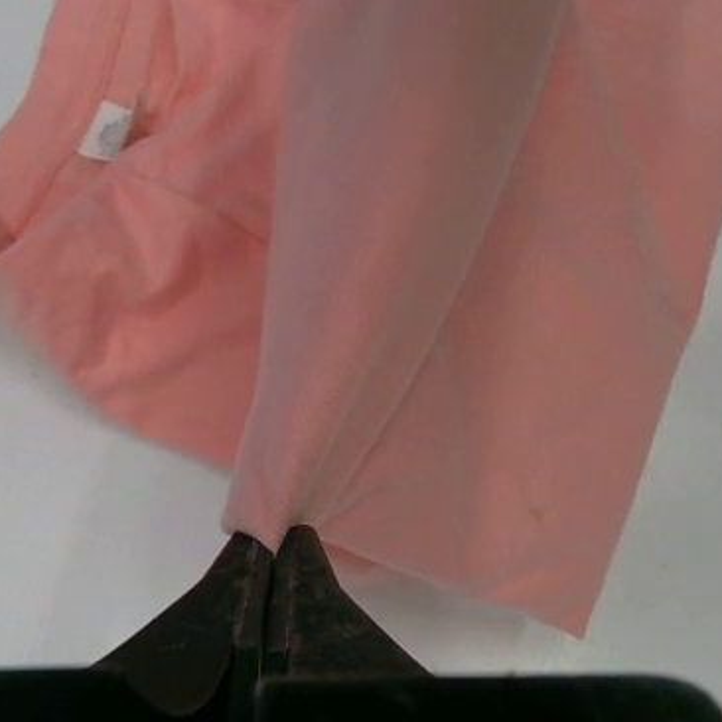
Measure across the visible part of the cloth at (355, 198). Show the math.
Physical size ≈ 27.1 cm
Edges: (31, 80), (693, 321)
Size in the image = √((693 − 31)² + (321 − 80)²) = 705 px
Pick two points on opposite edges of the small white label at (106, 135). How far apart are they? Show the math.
Physical size ≈ 2.3 cm
Edges: (95, 158), (122, 105)
Size in the image = √((122 − 95)² + (158 − 105)²) = 59 px
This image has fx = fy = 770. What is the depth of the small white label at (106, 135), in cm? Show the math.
Depth = focal length × physical size ÷ size in the image = 770 × 2.3 ÷ 59 = 30.0 cm
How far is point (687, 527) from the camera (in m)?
0.293
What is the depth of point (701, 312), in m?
0.301
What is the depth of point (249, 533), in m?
0.133
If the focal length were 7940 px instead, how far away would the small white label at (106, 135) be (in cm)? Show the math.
Depth = focal length × physical size ÷ size in the image = 7940 × 2.3 ÷ 59 = 309.5 cm
